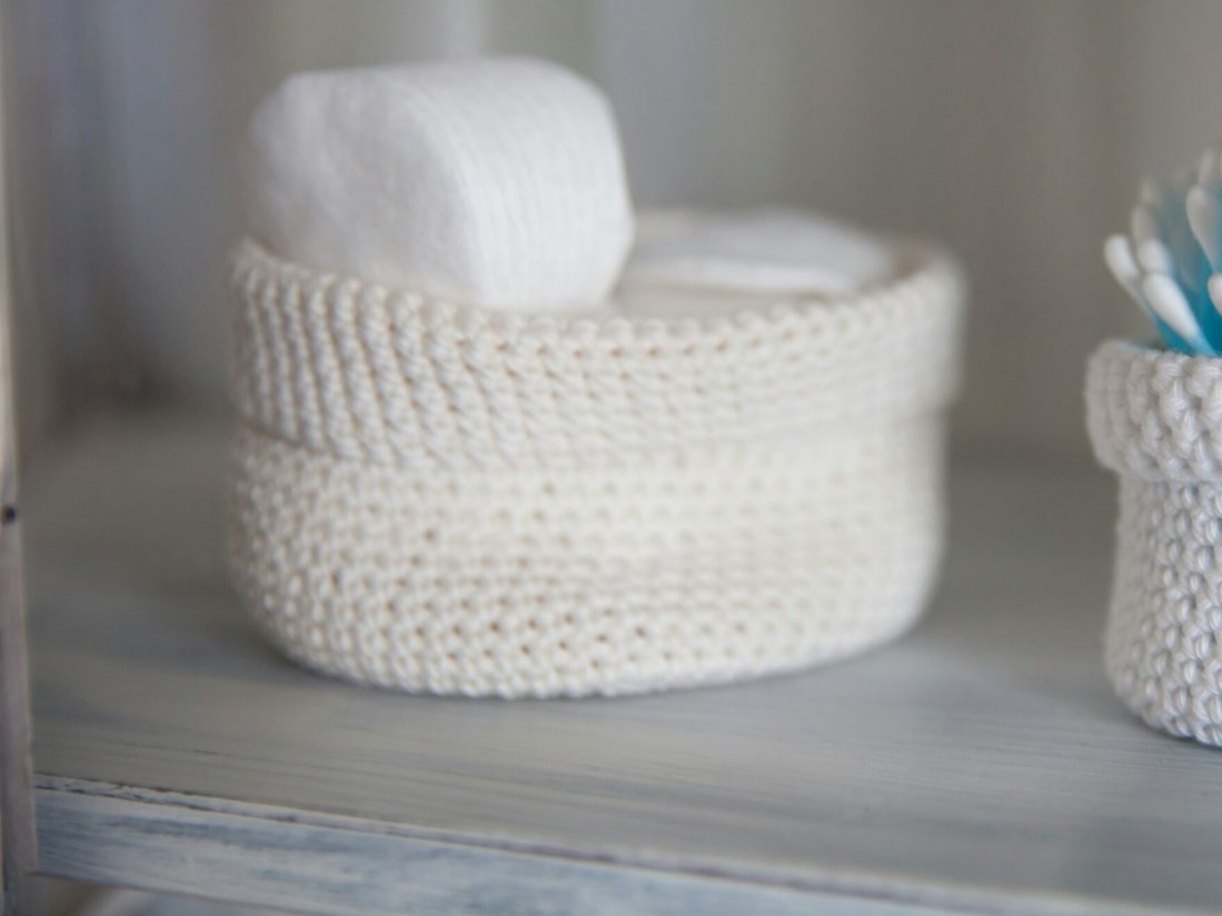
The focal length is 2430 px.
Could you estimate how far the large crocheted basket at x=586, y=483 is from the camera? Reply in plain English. The distance between the lens and the large crocheted basket at x=586, y=483 is 38.3 centimetres.
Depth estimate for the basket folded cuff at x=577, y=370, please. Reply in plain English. From the viewpoint of this photo, the basket folded cuff at x=577, y=370 is 37.3 centimetres away.
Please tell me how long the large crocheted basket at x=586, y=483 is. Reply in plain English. The longest side of the large crocheted basket at x=586, y=483 is approximately 11.1 centimetres.
